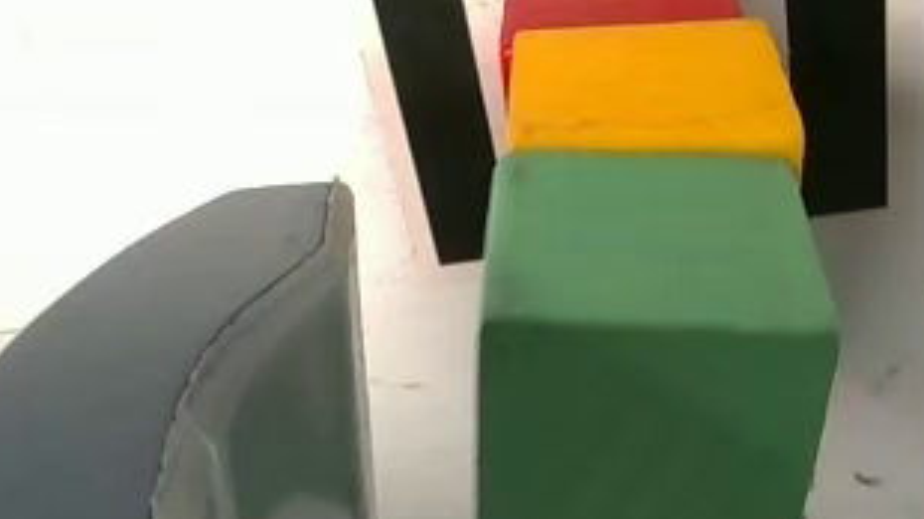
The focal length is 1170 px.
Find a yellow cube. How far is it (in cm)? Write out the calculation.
Location: (695, 90)
Endpoints: (513, 77), (790, 97)
Span in pixels = sqrt((790 - 513)^2 + (97 - 77)^2) = 278 px
Real span ≈ 4.1 cm
Distance = focal length * real span / span in pixels = 1170 * 4.1 / 278 = 17.3 cm
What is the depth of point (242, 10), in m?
0.24
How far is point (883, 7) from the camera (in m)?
0.22
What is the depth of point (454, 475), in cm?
31.1
